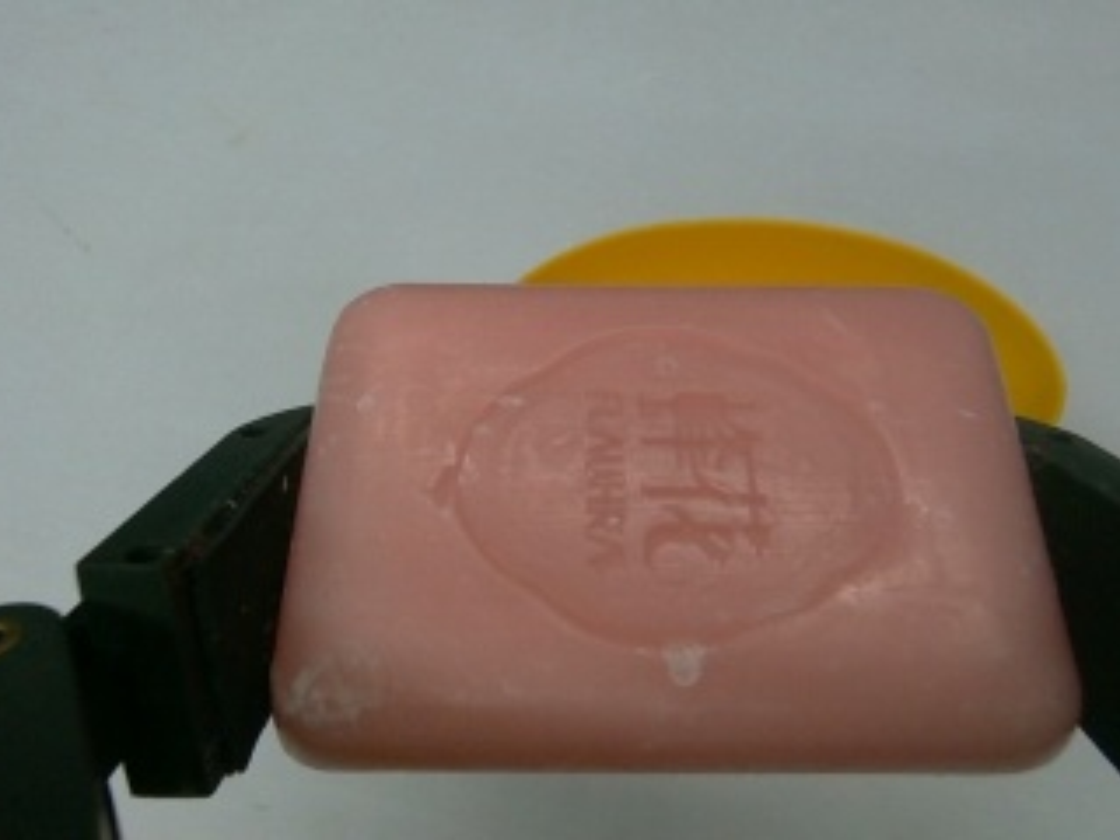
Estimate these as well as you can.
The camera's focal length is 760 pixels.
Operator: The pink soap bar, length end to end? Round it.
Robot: Roughly 0.07m
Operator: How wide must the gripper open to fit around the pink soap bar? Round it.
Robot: Roughly 0.05m
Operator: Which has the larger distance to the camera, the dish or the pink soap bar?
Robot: The dish
